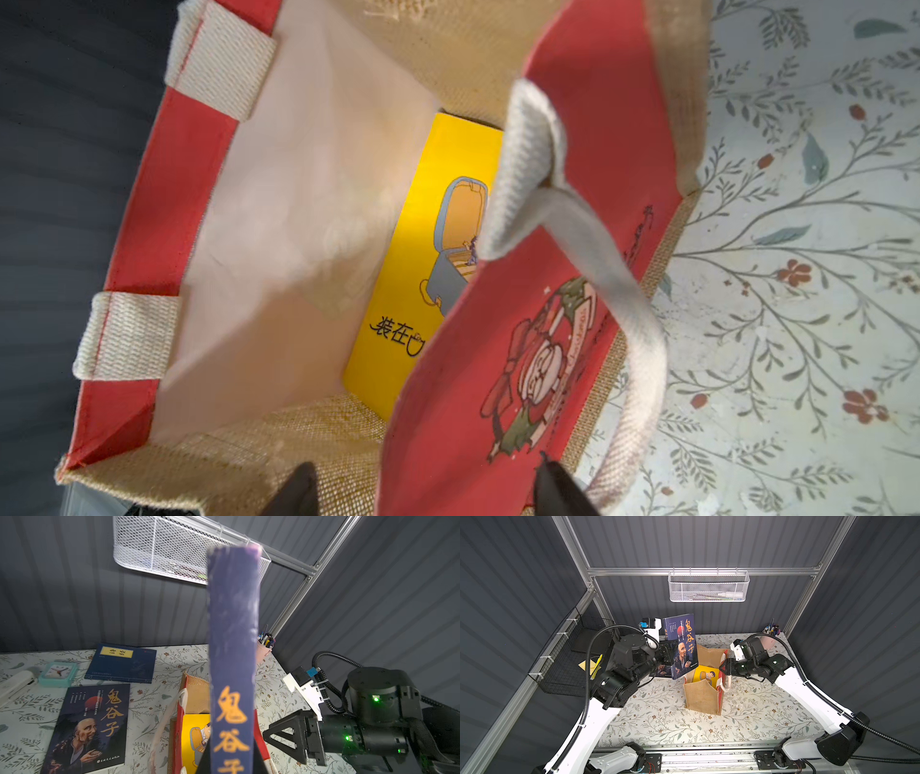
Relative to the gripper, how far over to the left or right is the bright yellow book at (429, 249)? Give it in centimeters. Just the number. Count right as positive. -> -0.5
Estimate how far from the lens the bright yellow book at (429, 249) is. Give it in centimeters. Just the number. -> 29.2
